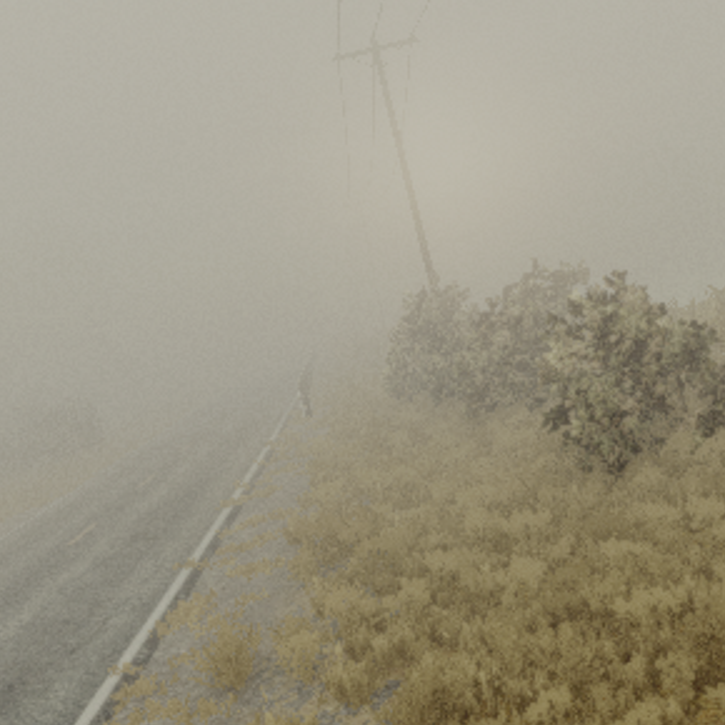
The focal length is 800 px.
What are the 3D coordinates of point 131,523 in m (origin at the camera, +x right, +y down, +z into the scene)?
(-5.13, 3.53, 19.51)

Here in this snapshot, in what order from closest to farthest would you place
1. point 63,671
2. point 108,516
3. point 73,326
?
point 63,671
point 108,516
point 73,326

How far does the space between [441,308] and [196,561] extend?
498 inches

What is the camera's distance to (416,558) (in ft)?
35.2

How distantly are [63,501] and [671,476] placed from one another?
21.6 m

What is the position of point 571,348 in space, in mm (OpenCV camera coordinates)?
(3345, -244, 12466)

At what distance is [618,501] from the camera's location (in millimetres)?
10863

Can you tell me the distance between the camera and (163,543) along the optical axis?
54.5 feet

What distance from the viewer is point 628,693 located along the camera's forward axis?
20.7 feet

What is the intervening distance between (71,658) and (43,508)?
18.7 metres

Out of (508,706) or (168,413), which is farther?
(168,413)

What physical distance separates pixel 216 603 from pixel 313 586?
157 cm

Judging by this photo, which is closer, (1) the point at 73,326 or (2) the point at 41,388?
(2) the point at 41,388

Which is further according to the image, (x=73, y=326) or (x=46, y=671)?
(x=73, y=326)

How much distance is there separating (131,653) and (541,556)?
538 cm

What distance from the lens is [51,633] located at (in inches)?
506

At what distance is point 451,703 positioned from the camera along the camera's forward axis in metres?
7.10

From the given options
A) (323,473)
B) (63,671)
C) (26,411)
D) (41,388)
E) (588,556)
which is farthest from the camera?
(41,388)

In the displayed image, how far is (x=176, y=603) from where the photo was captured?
12.8m
